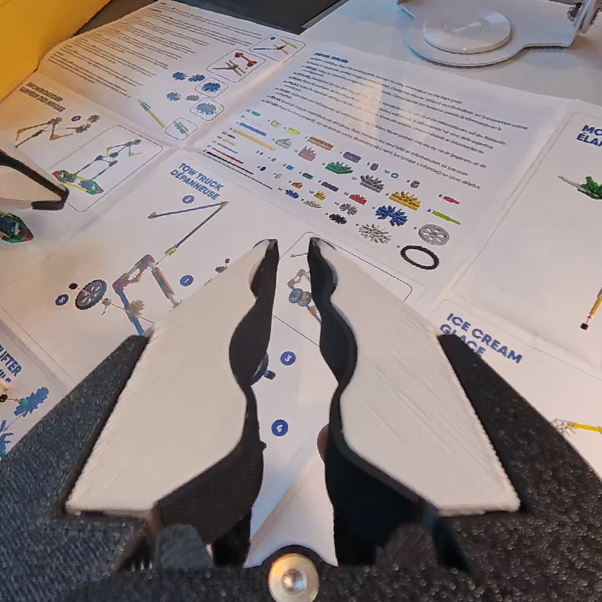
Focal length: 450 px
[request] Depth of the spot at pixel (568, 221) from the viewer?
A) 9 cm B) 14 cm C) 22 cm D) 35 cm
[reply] C) 22 cm
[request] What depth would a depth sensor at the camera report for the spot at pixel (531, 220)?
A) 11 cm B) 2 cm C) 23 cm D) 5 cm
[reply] C) 23 cm
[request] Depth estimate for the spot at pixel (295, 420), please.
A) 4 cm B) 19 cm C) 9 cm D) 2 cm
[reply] B) 19 cm
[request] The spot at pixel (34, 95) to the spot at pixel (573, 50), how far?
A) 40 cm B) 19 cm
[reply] A) 40 cm
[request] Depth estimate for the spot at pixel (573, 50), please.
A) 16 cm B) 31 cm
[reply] B) 31 cm
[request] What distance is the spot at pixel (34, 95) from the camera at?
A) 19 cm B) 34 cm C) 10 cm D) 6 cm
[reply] B) 34 cm
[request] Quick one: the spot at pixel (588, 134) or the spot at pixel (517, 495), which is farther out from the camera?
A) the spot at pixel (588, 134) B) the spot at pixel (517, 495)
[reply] A) the spot at pixel (588, 134)
